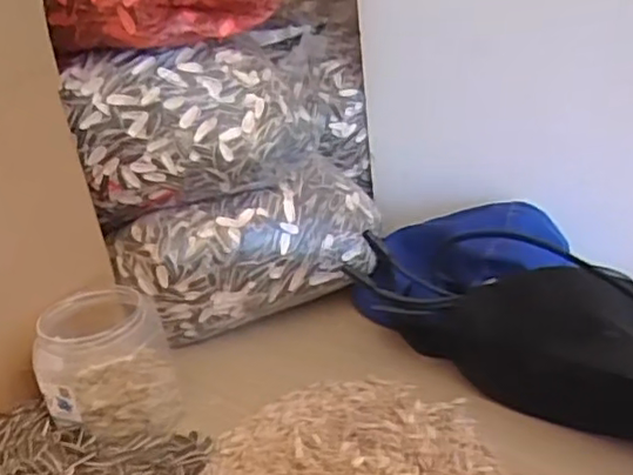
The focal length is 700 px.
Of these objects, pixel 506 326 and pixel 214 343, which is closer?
pixel 506 326

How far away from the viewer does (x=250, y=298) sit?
0.667m

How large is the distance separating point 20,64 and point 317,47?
14.19 inches

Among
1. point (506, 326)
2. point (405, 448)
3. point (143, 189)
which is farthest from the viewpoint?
point (143, 189)

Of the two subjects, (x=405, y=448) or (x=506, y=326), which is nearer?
(x=405, y=448)

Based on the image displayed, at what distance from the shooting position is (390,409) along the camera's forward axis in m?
0.567

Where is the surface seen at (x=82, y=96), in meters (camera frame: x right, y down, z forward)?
(-0.206, -0.124, 0.617)

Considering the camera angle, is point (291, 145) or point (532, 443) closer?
point (532, 443)

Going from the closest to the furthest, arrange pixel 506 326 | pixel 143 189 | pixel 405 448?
pixel 405 448 → pixel 506 326 → pixel 143 189

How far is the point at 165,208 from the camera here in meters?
0.666

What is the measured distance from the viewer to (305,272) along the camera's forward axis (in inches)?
26.67

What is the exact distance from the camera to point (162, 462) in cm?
54.5

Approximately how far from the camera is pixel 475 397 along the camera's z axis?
579mm

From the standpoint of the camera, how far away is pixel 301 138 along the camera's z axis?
0.689 meters

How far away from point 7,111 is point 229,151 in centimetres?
18.7

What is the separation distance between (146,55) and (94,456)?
0.339 metres

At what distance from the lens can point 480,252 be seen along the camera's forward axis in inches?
25.67

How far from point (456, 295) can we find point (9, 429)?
15.08 inches

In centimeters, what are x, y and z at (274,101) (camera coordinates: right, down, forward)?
(-4.0, -12.8, 65.7)

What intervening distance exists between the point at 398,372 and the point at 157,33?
363mm

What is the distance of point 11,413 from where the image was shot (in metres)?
0.583

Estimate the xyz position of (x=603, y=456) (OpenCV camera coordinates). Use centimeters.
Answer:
(21.1, 16.1, 51.4)

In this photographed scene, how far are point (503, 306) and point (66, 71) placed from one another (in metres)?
0.432
